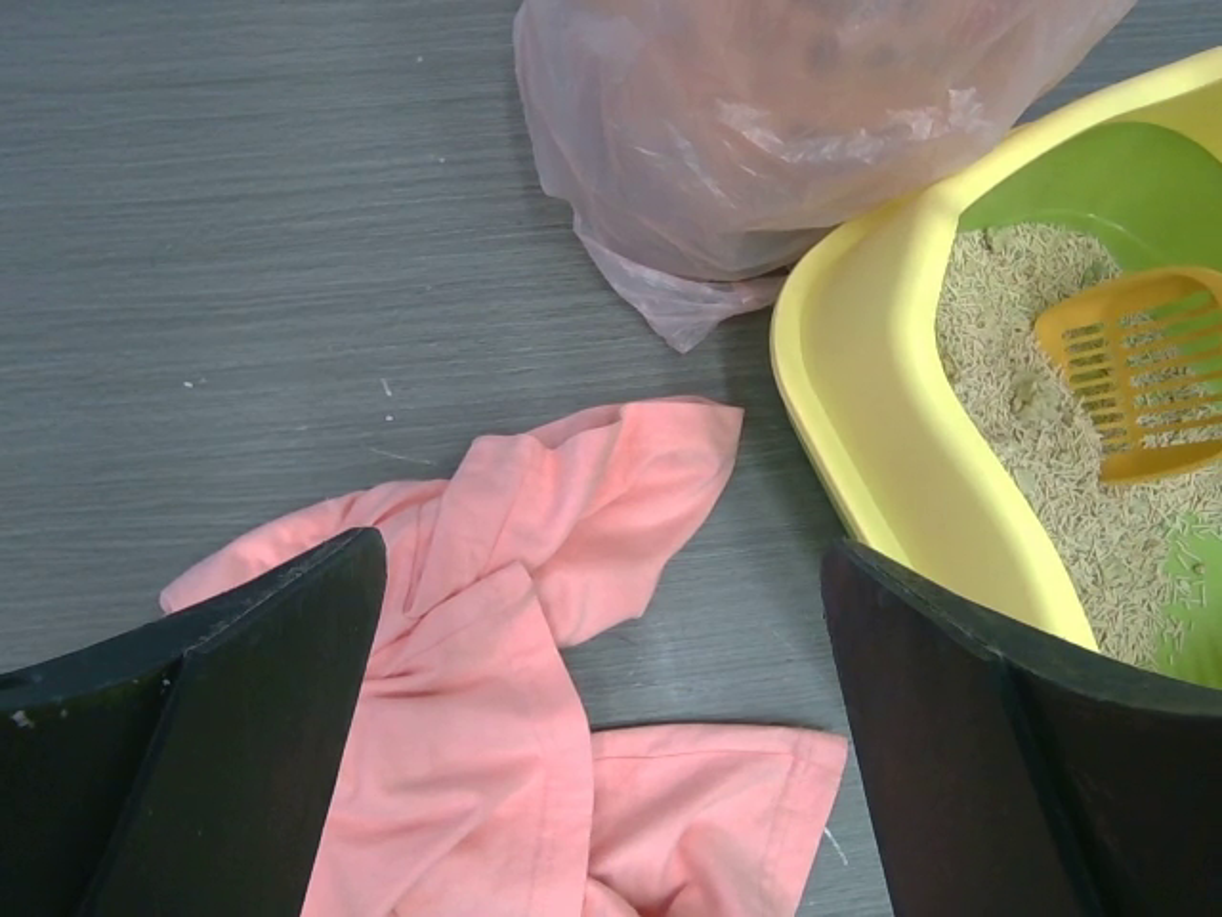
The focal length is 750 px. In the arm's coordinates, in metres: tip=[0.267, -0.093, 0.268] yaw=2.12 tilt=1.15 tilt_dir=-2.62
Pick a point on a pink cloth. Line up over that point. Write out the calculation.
Pink cloth: pixel (482, 803)
Spot straight below the gripper: (576, 617)
Offset right in the image: about -0.040 m
Offset up in the image: about -0.083 m
Image right, in the arm's axes = (cos(yaw), sin(yaw)) = (cos(2.12), sin(2.12)) = (-0.522, 0.853)
Image up, in the arm's axes = (-sin(yaw), cos(yaw)) = (-0.853, -0.522)
Move = offset right * image right + offset up * image up = -0.040 * (-0.522, 0.853) + (-0.083) * (-0.853, -0.522) = (0.092, 0.009) m
Target = tip + move = (0.267, -0.093) + (0.092, 0.009) = (0.359, -0.084) m
Length of the move = sqrt(0.092^2 + 0.009^2) = 0.092 m
Already lined up (within 0.02 m)? 0.092 >= 0.02, so no
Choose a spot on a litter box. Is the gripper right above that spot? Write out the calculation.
Litter box: pixel (1121, 167)
Spot straight below the gripper: (576, 617)
Offset right in the image: about 0.287 m
Offset up in the image: about 0.236 m
Image right, in the arm's axes = (cos(yaw), sin(yaw)) = (cos(2.12), sin(2.12)) = (-0.522, 0.853)
Image up, in the arm's axes = (-sin(yaw), cos(yaw)) = (-0.853, -0.522)
Move = offset right * image right + offset up * image up = 0.287 * (-0.522, 0.853) + 0.236 * (-0.853, -0.522) = (-0.351, 0.122) m
Target = tip + move = (0.267, -0.093) + (-0.351, 0.122) = (-0.084, 0.029) m
Length of the move = sqrt((-0.351)^2 + 0.122^2) = 0.372 m
Lined up (within 0.02 m)? 0.372 >= 0.02, so no
